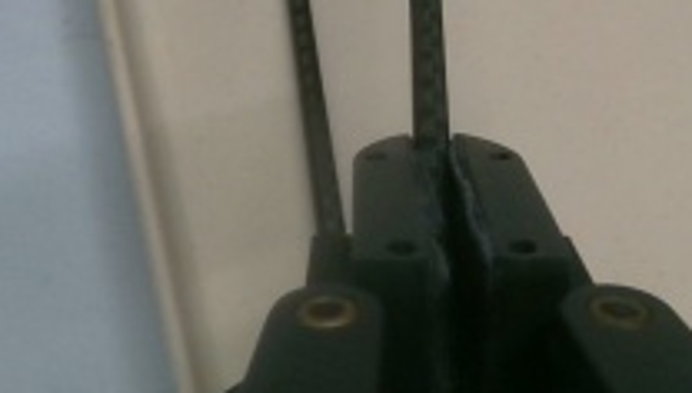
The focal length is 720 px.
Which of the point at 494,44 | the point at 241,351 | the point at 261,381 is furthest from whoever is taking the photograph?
the point at 494,44

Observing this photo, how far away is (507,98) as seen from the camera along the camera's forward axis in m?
0.171

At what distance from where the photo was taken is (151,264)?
0.453ft

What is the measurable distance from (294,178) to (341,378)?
0.089 metres

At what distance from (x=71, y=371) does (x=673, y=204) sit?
5.45 inches

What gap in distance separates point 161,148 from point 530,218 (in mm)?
83

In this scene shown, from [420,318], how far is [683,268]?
0.384 ft

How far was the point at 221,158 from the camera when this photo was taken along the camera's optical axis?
14.6 centimetres

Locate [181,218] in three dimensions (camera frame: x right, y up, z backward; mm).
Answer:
(-31, -4, -138)

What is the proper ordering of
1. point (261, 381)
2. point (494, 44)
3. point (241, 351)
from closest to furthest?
point (261, 381) → point (241, 351) → point (494, 44)

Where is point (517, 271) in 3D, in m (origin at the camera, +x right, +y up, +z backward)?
(0.018, -0.008, -0.074)

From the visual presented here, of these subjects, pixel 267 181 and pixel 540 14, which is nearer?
pixel 267 181

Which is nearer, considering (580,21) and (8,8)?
(8,8)

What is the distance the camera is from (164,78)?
148 millimetres

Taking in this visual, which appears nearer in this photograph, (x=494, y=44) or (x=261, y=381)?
(x=261, y=381)

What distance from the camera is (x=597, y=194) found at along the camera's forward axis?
16.9 cm

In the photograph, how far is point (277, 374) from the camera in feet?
0.206

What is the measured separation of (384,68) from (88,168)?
0.068m

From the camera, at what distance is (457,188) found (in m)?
0.094

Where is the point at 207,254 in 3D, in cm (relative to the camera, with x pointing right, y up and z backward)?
(-2.6, -1.1, -13.8)

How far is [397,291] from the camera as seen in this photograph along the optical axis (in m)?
0.077

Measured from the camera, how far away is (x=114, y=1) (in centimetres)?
14.9
